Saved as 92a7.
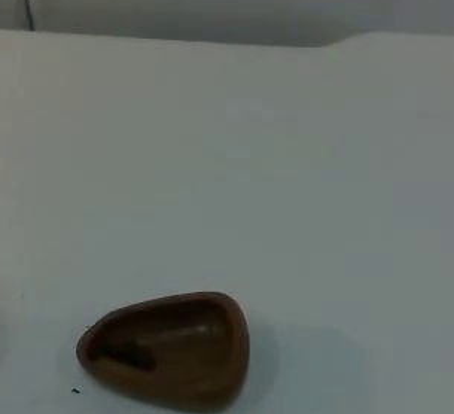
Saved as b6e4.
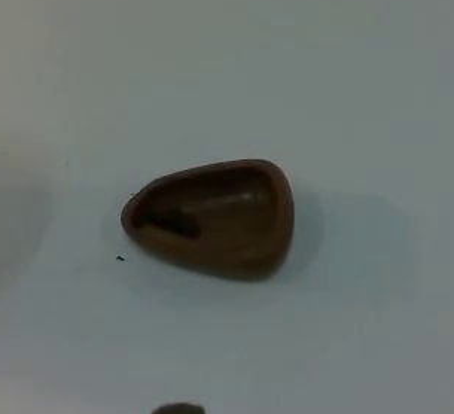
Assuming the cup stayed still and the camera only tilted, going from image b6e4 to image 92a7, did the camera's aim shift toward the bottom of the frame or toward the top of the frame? toward the top of the frame
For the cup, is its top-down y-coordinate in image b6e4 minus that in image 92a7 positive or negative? negative
